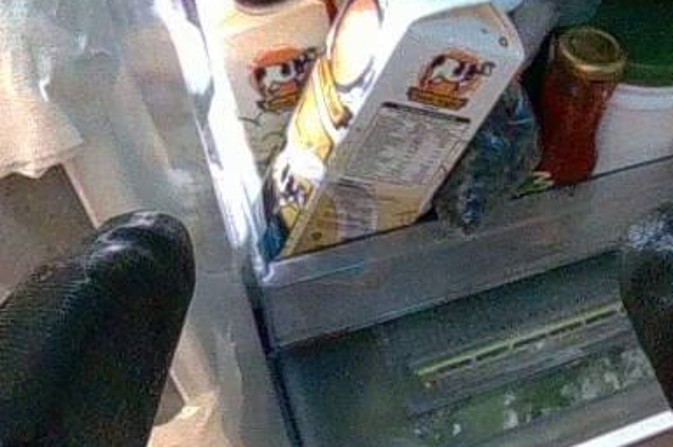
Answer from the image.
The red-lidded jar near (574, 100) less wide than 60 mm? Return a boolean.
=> true
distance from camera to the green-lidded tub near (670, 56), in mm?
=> Close to 407 mm.
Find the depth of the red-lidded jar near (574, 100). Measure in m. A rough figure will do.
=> About 0.40 m.
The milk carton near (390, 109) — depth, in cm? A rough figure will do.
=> I'd say 34 cm.
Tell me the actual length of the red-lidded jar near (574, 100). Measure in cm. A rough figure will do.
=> Looks like 10 cm.
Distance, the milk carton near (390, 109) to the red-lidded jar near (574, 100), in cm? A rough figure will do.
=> roughly 12 cm
